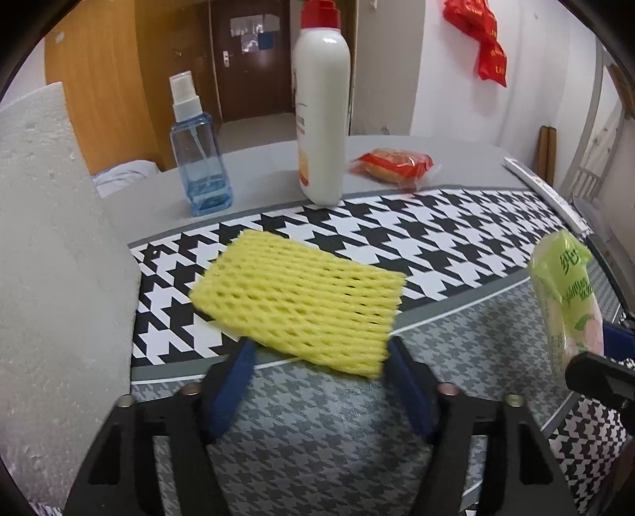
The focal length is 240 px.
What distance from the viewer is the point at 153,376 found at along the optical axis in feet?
0.358

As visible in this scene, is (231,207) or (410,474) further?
(231,207)

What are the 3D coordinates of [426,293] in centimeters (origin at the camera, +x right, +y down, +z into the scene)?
(6.8, 1.2, 14.6)

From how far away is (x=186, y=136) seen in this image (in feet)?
0.476

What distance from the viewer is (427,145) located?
0.313 meters

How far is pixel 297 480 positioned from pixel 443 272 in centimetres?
15.5

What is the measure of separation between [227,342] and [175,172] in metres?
0.261

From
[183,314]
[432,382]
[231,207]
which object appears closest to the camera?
[432,382]

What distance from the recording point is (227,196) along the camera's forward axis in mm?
200

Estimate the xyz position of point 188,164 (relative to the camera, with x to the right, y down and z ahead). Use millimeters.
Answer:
(-106, -90, 162)

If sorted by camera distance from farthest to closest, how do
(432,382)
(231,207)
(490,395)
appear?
(231,207), (490,395), (432,382)

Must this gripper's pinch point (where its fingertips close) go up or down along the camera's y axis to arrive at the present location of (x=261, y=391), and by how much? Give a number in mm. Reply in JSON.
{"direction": "down", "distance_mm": 23}

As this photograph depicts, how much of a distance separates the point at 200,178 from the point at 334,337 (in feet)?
0.542

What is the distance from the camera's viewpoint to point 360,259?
164mm

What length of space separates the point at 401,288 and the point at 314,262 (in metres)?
0.055

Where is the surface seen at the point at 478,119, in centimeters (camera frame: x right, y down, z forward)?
(94.8, -93.6, 100.4)

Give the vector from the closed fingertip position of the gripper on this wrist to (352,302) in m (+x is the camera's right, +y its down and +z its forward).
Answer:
(0.018, -0.020, 0.002)

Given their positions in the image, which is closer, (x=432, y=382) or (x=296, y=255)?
(x=432, y=382)

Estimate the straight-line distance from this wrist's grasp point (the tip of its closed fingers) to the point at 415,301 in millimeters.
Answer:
64

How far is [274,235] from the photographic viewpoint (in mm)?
161

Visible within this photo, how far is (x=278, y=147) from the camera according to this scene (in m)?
0.285

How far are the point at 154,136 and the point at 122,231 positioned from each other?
41.52 inches

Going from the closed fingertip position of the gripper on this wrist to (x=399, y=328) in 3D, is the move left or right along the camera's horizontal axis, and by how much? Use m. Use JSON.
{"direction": "right", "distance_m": 0.045}

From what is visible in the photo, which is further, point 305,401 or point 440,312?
point 440,312

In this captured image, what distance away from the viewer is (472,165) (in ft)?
0.930

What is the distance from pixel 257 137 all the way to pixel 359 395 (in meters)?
2.762

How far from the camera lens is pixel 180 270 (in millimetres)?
159
